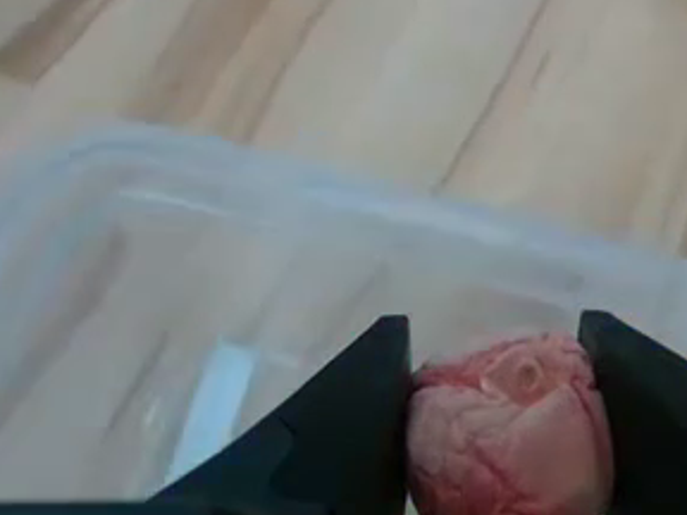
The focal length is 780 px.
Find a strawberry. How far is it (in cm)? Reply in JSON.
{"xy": [511, 470], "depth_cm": 8.4}
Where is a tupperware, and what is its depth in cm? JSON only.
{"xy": [103, 294], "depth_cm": 20.8}
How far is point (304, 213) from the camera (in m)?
0.220
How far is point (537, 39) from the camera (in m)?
0.248
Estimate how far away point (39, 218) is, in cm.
21.7
